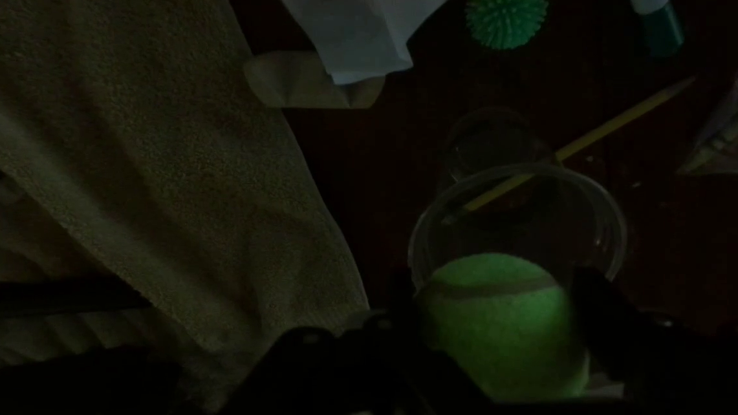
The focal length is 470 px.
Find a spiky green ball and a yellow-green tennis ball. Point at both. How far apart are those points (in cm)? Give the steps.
Spiky green ball: pixel (505, 16), depth ≈ 22.1 cm
Yellow-green tennis ball: pixel (493, 302), depth ≈ 14.1 cm
Difference in the image plane ≈ 12.3 cm
Depth difference = 22.1 - 14.1 = 8.0 cm
Distance = sqrt(difference in the image plane^2 + depth difference^2) = sqrt(12.3^2 + 8.0^2) = 14.7 cm
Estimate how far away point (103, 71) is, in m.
0.255
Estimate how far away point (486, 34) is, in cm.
22.7
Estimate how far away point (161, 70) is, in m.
0.257
